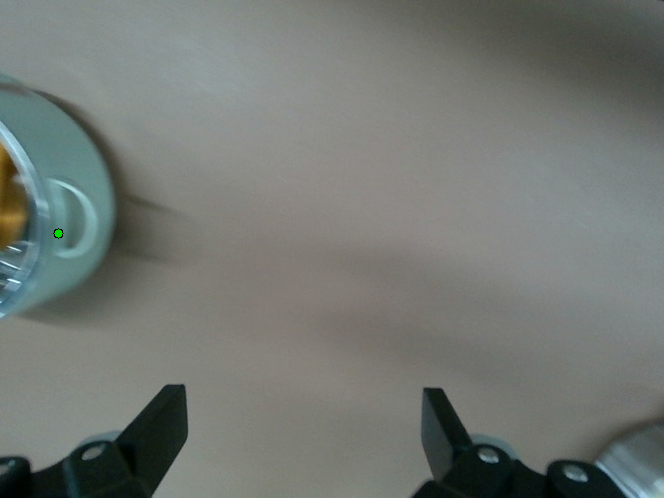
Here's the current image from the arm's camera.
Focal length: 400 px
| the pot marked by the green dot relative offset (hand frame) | Left: 23.9 centimeters / up: 5.1 centimeters / forward: 20.9 centimeters. |
